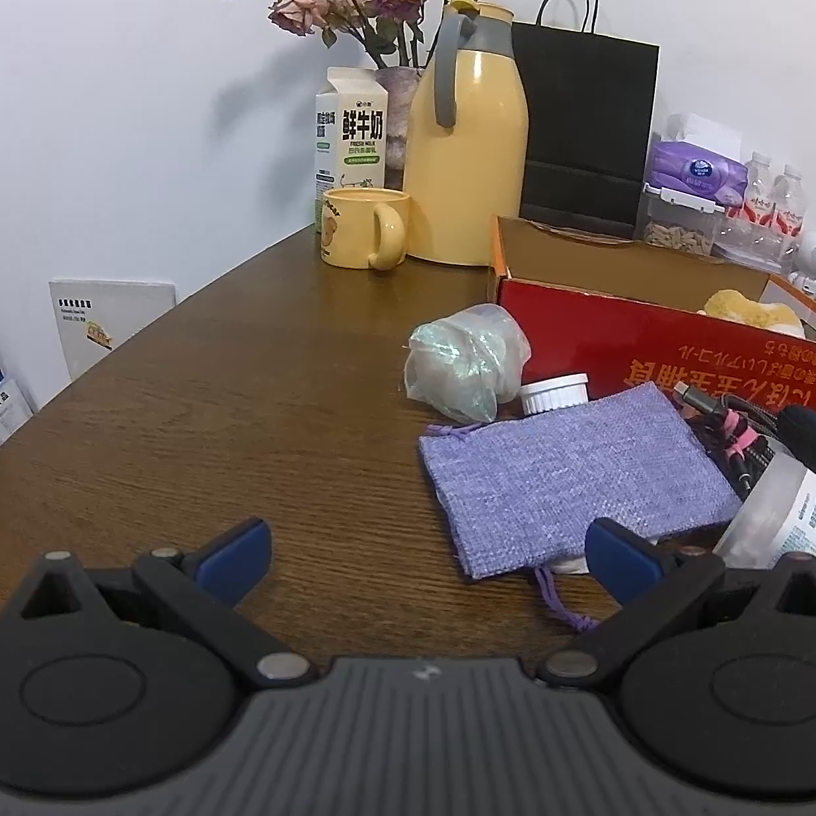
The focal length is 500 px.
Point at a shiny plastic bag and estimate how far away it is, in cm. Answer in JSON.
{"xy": [466, 362], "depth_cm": 24.7}
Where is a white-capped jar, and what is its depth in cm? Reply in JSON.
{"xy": [556, 392], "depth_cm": 25.8}
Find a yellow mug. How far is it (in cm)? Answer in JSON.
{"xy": [363, 237], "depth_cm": 48.5}
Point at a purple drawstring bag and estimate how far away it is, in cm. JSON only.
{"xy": [565, 468], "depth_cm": 21.1}
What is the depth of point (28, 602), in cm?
6.1
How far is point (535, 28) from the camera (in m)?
0.507
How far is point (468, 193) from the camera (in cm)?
49.8
